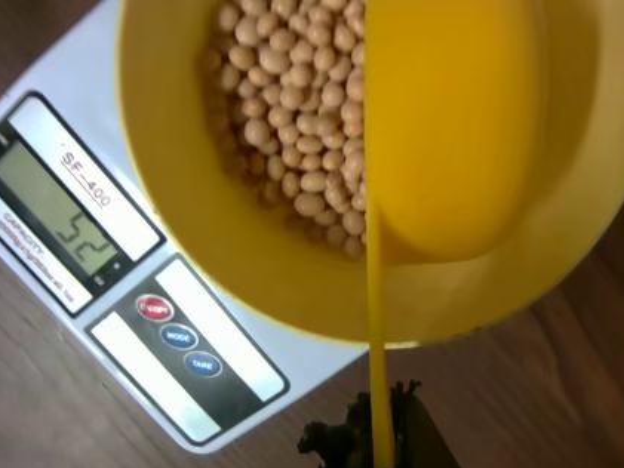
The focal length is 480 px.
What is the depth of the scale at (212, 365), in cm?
17.5
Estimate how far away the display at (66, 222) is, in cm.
16.7
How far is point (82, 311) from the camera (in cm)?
18.8
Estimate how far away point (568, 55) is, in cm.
12.1
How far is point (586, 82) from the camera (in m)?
0.12
